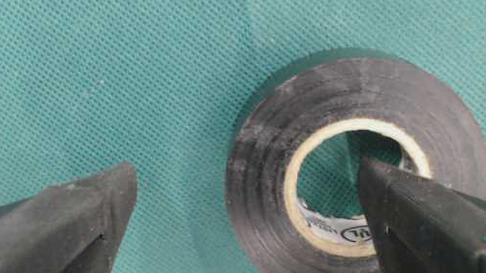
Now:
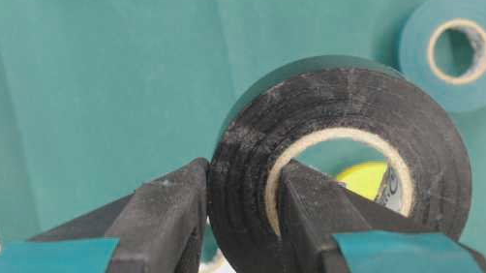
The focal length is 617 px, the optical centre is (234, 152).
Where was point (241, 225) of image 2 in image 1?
moved
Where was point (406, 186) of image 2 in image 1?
moved
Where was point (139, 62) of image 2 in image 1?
[53, 67]
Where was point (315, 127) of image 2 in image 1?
moved
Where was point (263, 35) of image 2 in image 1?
[342, 11]
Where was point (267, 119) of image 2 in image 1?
moved
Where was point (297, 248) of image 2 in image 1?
on the gripper
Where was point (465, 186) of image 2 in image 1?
moved
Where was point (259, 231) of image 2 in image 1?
moved
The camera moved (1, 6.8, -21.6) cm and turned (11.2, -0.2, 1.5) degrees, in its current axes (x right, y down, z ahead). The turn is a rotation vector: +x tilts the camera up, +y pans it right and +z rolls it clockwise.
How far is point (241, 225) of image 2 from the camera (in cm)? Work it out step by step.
Same point in image 1: it moved, so can't triangulate
Depth ≈ 15.6 cm
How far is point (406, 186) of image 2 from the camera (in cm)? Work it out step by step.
Same point in image 1: it moved, so can't triangulate
Depth ≈ 14.6 cm
